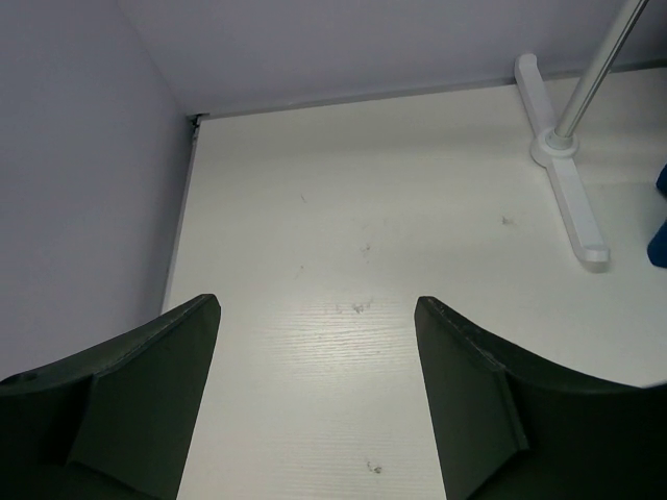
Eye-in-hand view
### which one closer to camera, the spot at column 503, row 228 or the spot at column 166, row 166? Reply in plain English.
The spot at column 503, row 228 is closest.

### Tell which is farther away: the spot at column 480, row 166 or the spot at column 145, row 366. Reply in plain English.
The spot at column 480, row 166, it's more distant.

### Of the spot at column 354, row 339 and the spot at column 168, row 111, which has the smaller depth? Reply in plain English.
Looks like the spot at column 354, row 339.

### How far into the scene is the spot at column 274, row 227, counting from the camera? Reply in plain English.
About 60.9 cm.

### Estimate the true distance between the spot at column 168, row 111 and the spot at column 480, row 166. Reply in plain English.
It comes to 51.9 cm.

